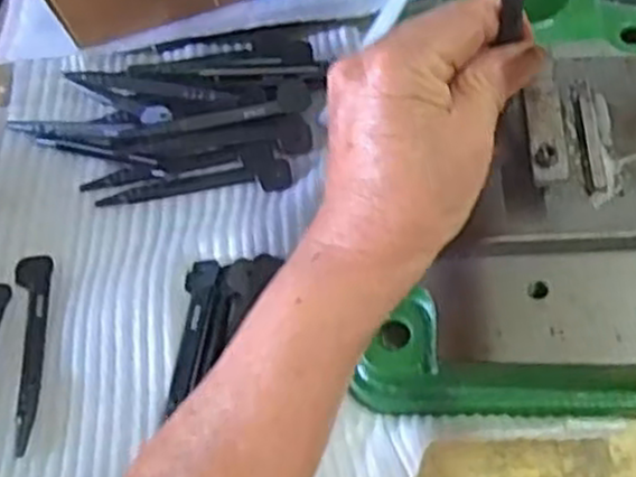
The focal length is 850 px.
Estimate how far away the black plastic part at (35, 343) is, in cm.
38.5
